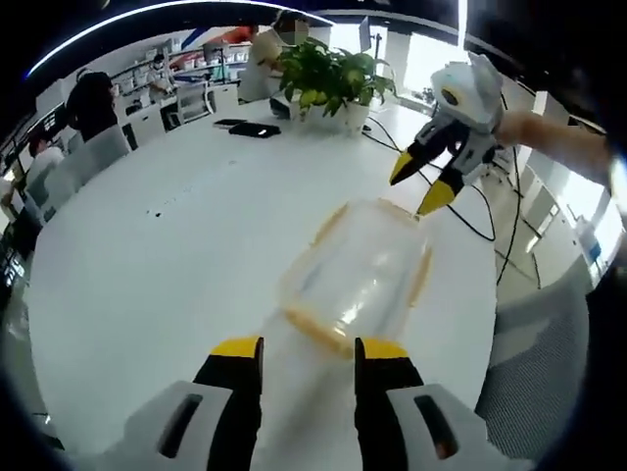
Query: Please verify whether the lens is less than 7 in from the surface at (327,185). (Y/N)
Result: N
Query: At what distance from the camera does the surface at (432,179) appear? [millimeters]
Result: Its depth is about 468 mm.
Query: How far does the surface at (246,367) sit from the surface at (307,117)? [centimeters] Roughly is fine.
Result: About 73 cm, straight-line.
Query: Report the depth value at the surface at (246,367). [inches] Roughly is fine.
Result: Its depth is about 3 in.
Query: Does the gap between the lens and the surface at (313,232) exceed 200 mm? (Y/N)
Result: Y
